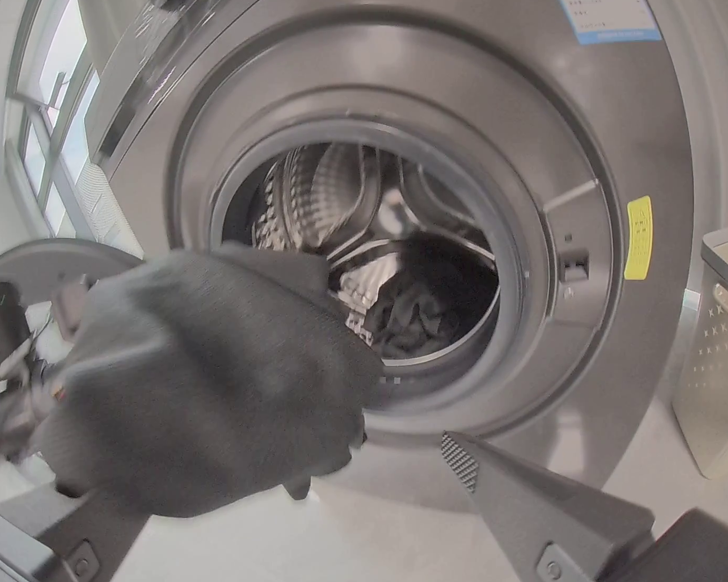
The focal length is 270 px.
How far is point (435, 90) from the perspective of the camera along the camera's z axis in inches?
5.68

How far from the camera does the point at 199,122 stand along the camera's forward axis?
19.1cm

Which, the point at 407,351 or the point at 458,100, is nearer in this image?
the point at 458,100

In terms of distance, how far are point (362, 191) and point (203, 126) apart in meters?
0.30

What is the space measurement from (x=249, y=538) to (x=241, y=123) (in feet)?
2.37

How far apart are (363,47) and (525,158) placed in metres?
0.12

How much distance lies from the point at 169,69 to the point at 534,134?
0.29m

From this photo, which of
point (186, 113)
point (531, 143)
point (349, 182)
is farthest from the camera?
point (349, 182)

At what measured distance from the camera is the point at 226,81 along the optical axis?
6.51 inches

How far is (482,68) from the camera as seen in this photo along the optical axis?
0.417 ft

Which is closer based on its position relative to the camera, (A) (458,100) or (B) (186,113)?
(A) (458,100)

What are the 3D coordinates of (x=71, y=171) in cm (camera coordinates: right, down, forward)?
(-218.0, -96.3, 124.3)

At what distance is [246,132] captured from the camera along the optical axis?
7.54 inches

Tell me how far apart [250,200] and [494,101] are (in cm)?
23.7

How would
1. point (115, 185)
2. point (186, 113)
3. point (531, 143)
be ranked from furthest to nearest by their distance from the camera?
point (115, 185) → point (186, 113) → point (531, 143)

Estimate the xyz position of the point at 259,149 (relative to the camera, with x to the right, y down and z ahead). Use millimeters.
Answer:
(-79, -113, 191)

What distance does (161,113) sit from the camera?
18.7cm

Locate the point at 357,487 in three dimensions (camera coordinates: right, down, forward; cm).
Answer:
(0.0, 38.0, 46.2)

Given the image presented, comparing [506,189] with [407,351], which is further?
[407,351]

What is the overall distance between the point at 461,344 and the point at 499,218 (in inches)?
7.06

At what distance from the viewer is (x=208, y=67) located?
6.15 inches

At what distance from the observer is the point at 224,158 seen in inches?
8.23

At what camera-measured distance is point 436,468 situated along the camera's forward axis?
33.1 centimetres
